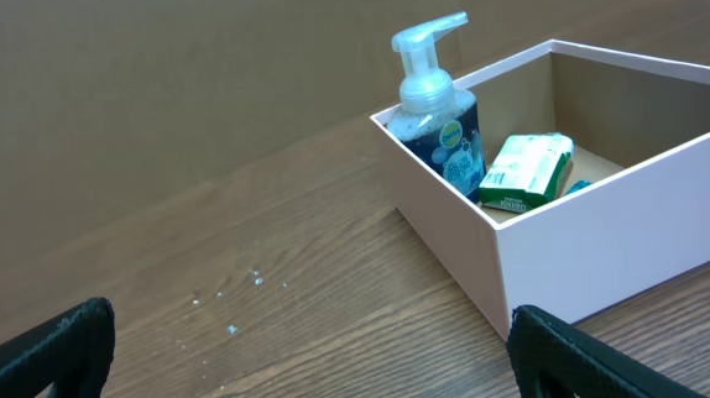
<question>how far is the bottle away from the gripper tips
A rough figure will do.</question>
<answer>About 252 mm from the bottle.</answer>
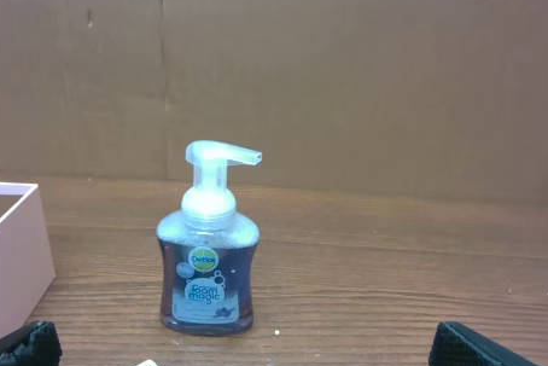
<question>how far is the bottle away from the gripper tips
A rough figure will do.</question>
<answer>About 209 mm from the bottle.</answer>
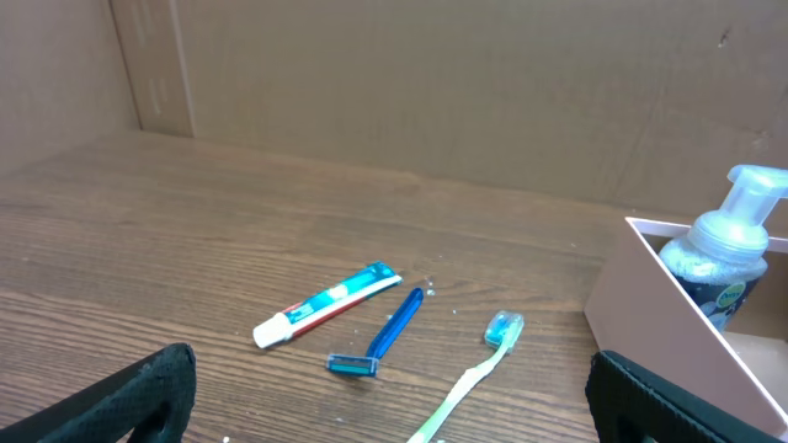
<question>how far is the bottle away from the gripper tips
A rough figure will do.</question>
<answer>About 293 mm from the bottle.</answer>
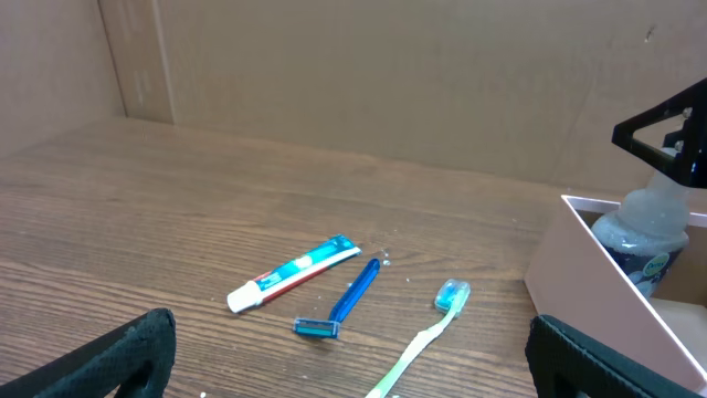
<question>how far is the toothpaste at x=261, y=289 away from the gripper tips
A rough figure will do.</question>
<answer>About 224 mm from the toothpaste.</answer>
